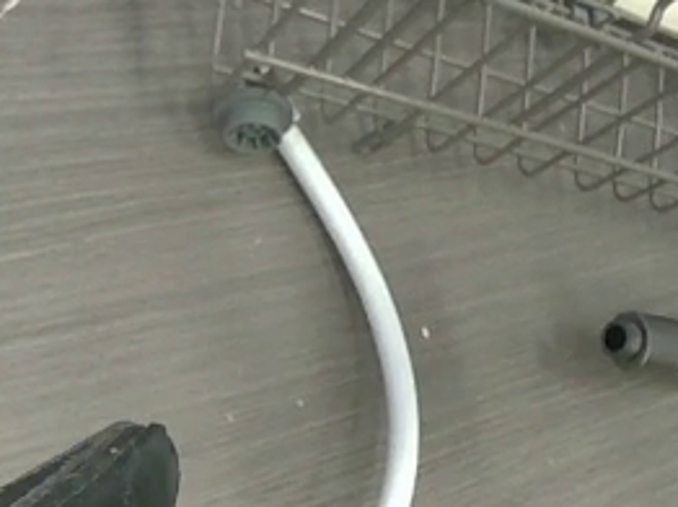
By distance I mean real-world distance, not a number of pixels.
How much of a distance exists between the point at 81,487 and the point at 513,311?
43.9 cm

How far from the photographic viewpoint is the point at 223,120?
1.534 feet

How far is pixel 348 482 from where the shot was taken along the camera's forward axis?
46.5 centimetres

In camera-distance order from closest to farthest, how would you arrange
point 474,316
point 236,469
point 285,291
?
point 236,469 → point 285,291 → point 474,316

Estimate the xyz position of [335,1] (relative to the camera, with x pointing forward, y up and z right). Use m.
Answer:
(0.511, 0.123, 0.000)

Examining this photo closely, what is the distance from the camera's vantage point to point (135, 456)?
5.40 inches

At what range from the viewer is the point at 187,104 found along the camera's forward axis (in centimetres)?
49.2

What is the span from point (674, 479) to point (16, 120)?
0.386 m

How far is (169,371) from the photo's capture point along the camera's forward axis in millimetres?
445

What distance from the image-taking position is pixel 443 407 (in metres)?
0.501

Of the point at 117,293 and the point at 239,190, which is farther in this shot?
the point at 239,190

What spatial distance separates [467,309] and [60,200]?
20.5 centimetres

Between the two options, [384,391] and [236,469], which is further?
[384,391]

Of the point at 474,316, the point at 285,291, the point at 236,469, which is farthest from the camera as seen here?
the point at 474,316

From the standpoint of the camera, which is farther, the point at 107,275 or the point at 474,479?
the point at 474,479

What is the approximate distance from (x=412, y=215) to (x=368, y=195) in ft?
0.087

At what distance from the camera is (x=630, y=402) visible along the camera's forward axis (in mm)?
558

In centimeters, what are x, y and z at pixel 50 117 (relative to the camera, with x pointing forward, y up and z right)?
(45.9, 5.7, -12.1)

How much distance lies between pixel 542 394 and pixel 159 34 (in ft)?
0.859

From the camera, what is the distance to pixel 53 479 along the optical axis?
12.1 centimetres

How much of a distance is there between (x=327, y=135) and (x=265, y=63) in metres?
0.110

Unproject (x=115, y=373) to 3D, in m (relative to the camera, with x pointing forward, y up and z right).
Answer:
(0.434, -0.050, -0.091)

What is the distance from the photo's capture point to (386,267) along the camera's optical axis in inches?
20.18
